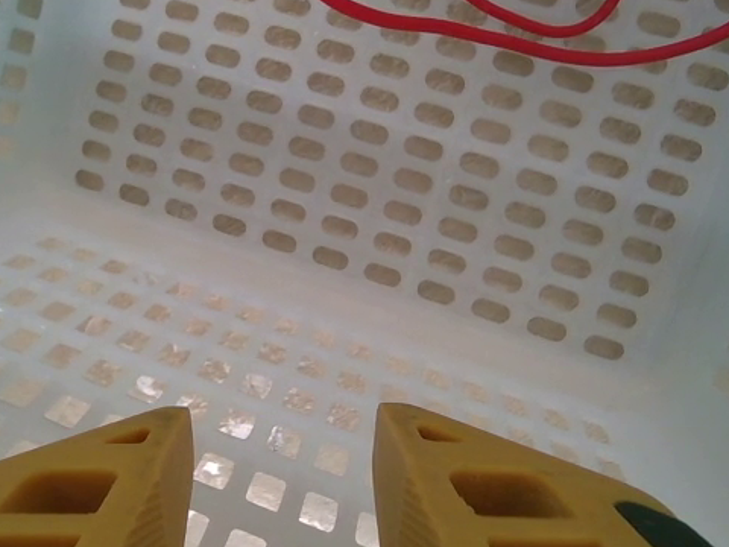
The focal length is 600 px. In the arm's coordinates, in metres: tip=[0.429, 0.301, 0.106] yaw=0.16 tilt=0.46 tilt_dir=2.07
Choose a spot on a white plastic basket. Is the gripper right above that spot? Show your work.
White plastic basket: at (120, 181)
Going straight down, the gripper lands at: (332, 321)
Error right in the image ≈ -0.065 m
Error up in the image ≈ 0.041 m
Image right, in the arm's axes = (cos(yaw), sin(yaw)) = (cos(0.16), sin(0.16)) = (0.987, 0.159)
Image up, in the arm's axes = (-sin(yaw), cos(yaw)) = (-0.159, 0.987)
Move = error right × image right + error up × image up = -0.065 × (0.987, 0.159) + 0.041 × (-0.159, 0.987) = (-0.071, 0.030) m
New position = tip + move = (0.429, 0.301) + (-0.071, 0.030) = (0.358, 0.331) m
Length of the move = √((-0.071)² + 0.030²) = 0.077 m
Lined up (within 0.02 m)? 0.077 ≥ 0.02, so no
